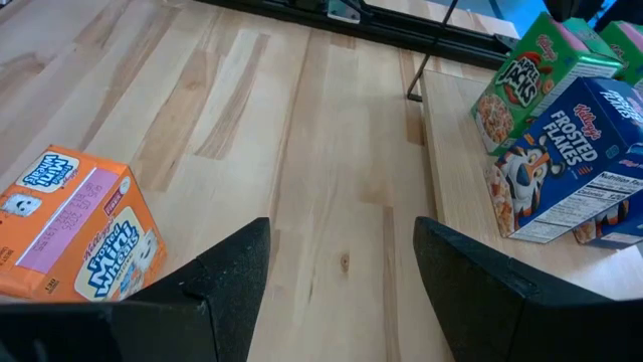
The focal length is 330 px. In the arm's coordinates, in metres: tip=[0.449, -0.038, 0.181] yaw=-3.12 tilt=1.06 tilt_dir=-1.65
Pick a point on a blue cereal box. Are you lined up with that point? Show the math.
Blue cereal box: at (568, 172)
Spot straight below the gripper: (290, 351)
Gap right in the picture: about 0.176 m
Gap up in the picture: about 0.094 m
Picture right, in the arm's axes = (cos(yaw), sin(yaw)) = (cos(-3.12), sin(-3.12)) = (-1.000, -0.022)
Picture up, in the arm's axes = (-sin(yaw), cos(yaw)) = (0.022, -1.000)
Move = gap right * picture right + gap up * picture up = 0.176 * (-1.000, -0.022) + 0.094 * (0.022, -1.000) = (-0.174, -0.098) m
Goal = tip + move = (0.449, -0.038) + (-0.174, -0.098) = (0.275, -0.136) m
Distance to move = sqrt((-0.174)^2 + (-0.098)^2) = 0.200 m
Lined up (within 0.02 m)? 0.200 >= 0.02, so no
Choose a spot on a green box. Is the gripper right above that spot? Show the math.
Green box: at (621, 35)
Spot straight below the gripper: (290, 351)
Gap right in the picture: about 0.265 m
Gap up in the picture: about 0.230 m
Picture right, in the arm's axes = (cos(yaw), sin(yaw)) = (cos(-3.12), sin(-3.12)) = (-1.000, -0.022)
Picture up, in the arm's axes = (-sin(yaw), cos(yaw)) = (0.022, -1.000)
Move = gap right * picture right + gap up * picture up = 0.265 * (-1.000, -0.022) + 0.230 * (0.022, -1.000) = (-0.260, -0.236) m
Goal = tip + move = (0.449, -0.038) + (-0.260, -0.236) = (0.189, -0.274) m
Distance to move = sqrt((-0.260)^2 + (-0.236)^2) = 0.351 m
Lined up (within 0.02 m)? 0.351 >= 0.02, so no
